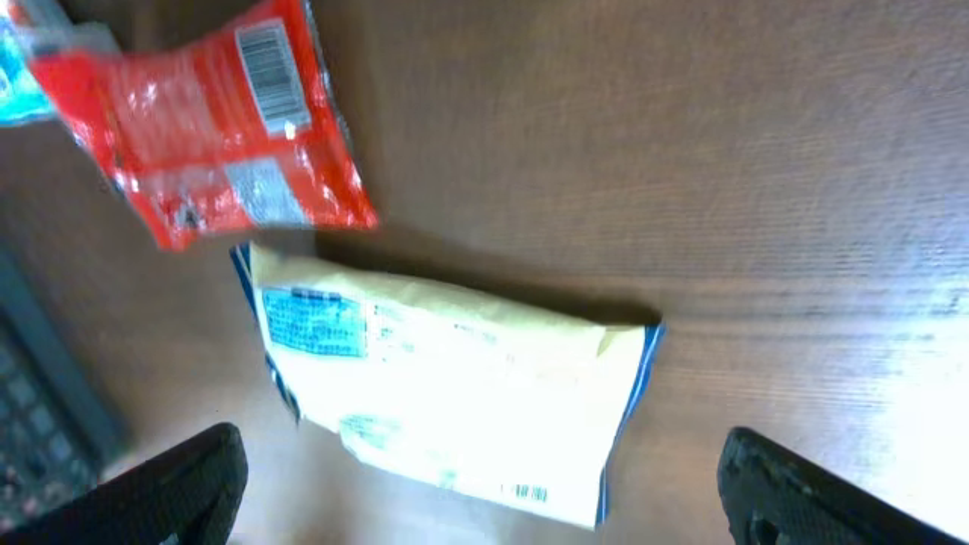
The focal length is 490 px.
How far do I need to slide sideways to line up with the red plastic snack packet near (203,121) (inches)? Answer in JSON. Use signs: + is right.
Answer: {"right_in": -5.1}
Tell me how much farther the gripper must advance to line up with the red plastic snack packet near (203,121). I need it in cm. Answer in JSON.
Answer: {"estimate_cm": 16.3}
